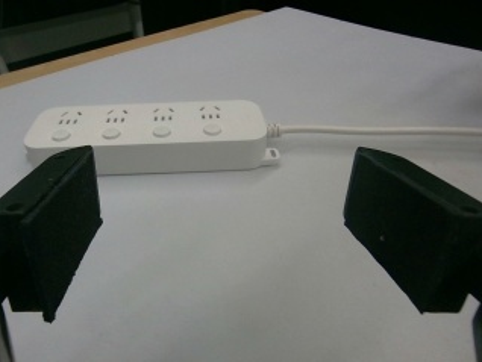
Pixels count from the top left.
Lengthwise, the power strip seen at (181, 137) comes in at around twenty centimetres.
